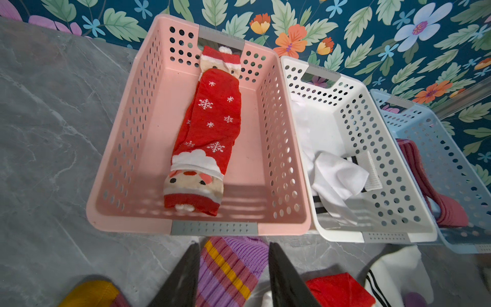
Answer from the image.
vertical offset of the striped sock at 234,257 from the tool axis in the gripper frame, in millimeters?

120 down

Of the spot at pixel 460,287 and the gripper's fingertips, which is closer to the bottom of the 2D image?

the spot at pixel 460,287

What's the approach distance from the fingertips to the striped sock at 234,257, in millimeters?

77

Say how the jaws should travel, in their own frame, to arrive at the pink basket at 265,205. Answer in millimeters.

43 right / 98 down / 142 forward

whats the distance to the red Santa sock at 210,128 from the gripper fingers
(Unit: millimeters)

203

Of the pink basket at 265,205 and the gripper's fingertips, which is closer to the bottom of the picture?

the gripper's fingertips

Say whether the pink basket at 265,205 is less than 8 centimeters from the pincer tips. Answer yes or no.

no

